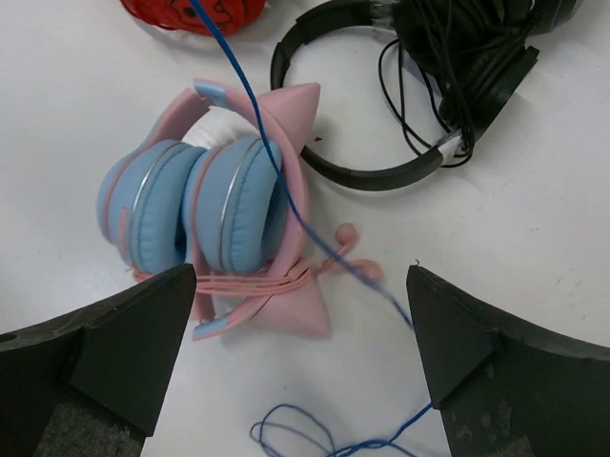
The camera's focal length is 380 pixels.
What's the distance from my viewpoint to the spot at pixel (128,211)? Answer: Roughly 0.211 metres.
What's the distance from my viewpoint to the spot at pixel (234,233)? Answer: Roughly 0.211 metres.
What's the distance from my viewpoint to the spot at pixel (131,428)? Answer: Roughly 0.099 metres.
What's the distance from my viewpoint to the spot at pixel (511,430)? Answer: Roughly 0.072 metres.
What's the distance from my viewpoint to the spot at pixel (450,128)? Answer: Roughly 0.263 metres.
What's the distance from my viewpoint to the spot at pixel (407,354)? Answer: Roughly 0.258 metres.
